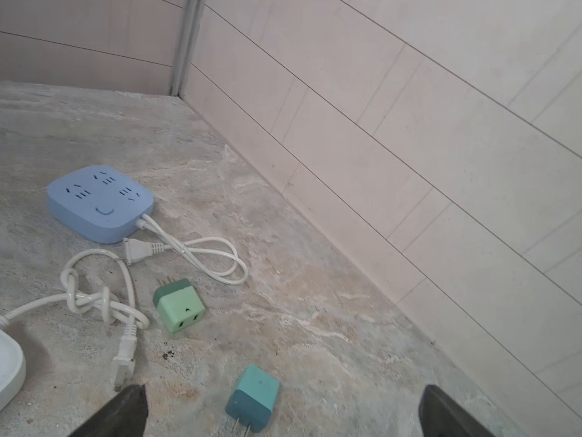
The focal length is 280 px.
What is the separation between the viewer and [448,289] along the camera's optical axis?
0.518 meters

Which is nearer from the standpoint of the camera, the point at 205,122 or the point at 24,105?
the point at 24,105

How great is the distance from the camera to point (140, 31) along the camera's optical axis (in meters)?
0.636

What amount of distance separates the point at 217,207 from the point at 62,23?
43.8 centimetres

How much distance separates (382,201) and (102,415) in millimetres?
537

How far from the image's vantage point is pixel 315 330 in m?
0.402

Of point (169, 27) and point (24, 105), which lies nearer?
point (24, 105)

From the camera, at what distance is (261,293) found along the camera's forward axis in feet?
1.309

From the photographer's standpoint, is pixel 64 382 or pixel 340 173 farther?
pixel 340 173

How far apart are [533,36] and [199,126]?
59.7 centimetres

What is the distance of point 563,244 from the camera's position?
1.399 ft

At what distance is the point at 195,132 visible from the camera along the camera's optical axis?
64.0 centimetres

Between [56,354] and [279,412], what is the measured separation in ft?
0.735

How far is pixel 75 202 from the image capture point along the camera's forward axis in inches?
12.53

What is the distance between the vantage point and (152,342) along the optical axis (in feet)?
0.912

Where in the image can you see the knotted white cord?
(73, 292)

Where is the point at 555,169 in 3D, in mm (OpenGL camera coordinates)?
(364, 61, -417)

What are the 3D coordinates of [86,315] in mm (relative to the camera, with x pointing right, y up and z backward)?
(-206, -92, -265)

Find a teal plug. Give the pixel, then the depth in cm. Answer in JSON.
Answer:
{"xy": [252, 397], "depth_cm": 26.3}
